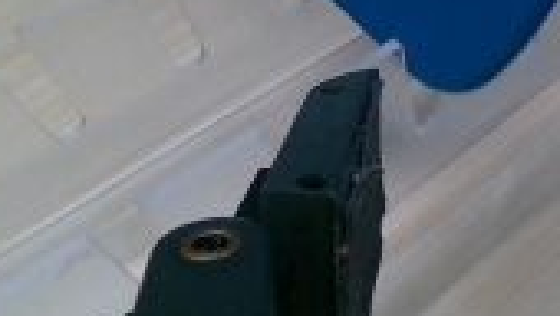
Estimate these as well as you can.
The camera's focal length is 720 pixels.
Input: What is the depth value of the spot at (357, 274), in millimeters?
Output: About 85 millimeters.
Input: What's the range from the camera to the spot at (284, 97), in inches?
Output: It's about 9.7 inches away.
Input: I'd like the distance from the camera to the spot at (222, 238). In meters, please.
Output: Depth: 0.079 meters.
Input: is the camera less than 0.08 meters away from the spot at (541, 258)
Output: no
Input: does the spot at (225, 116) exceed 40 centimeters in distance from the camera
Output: no
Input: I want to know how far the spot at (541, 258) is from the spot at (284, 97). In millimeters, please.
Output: Best guess: 100 millimeters.
